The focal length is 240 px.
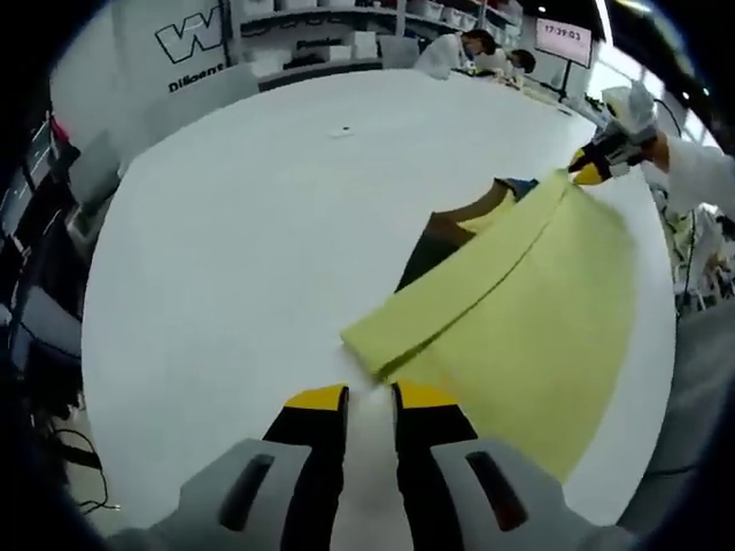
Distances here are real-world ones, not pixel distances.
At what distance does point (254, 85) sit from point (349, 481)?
106.0cm

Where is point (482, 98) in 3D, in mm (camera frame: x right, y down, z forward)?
(330, -533, 533)

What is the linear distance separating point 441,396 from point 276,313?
0.389 ft

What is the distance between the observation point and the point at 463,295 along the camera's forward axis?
0.156 meters

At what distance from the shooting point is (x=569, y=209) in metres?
0.222

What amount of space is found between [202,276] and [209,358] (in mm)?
77

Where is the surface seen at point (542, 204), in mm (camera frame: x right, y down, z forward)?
(190, -79, 217)

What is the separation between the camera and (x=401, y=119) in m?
0.352

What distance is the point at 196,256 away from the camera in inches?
7.36

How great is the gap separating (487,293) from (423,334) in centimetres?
5.8

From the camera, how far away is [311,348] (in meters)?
0.144

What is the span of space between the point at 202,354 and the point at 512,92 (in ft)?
4.418

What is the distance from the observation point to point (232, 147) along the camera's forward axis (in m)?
0.318

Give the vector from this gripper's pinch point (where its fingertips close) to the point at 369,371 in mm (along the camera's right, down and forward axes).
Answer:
(0, 6, 11)

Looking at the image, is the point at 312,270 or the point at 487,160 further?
the point at 487,160

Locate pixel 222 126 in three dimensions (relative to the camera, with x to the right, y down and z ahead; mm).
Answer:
(-349, -344, 405)

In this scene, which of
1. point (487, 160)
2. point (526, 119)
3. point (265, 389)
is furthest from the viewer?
point (526, 119)

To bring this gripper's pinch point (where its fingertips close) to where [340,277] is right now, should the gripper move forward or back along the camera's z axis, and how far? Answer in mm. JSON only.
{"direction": "forward", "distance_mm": 49}

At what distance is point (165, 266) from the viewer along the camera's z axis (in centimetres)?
18.1

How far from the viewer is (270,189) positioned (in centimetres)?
23.7

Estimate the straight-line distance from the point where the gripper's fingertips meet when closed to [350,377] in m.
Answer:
0.017

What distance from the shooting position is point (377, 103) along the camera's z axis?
0.412 meters

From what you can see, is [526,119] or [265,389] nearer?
[265,389]

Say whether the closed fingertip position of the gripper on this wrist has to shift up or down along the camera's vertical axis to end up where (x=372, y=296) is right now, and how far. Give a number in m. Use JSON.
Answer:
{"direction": "up", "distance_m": 0.036}

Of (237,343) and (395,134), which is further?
(395,134)

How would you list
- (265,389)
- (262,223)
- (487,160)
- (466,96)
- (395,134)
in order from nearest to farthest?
(265,389), (262,223), (487,160), (395,134), (466,96)

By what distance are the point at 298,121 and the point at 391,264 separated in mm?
360
